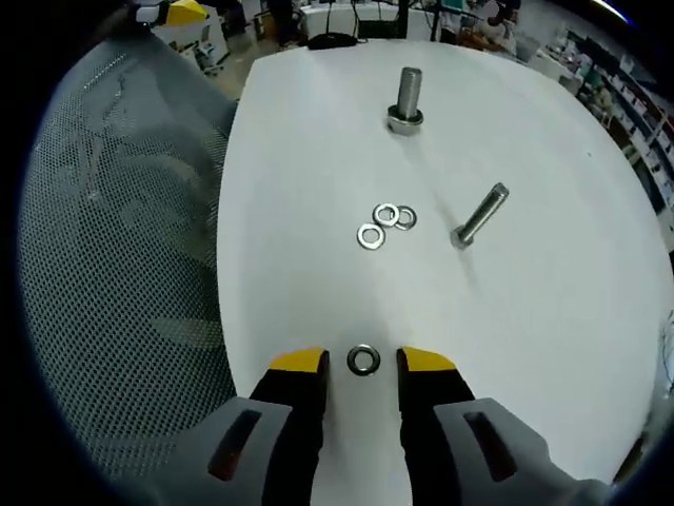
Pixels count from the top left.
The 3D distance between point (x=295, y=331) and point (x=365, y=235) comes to 7.9 cm.
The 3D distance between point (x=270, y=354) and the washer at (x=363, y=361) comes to 5.9 cm.
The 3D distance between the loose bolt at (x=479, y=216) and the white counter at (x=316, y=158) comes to 14.2 cm.
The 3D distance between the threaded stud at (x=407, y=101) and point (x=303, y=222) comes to 14.4 cm.
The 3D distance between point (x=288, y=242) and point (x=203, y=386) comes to 12.5 cm.
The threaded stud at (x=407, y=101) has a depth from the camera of 16.5 cm.
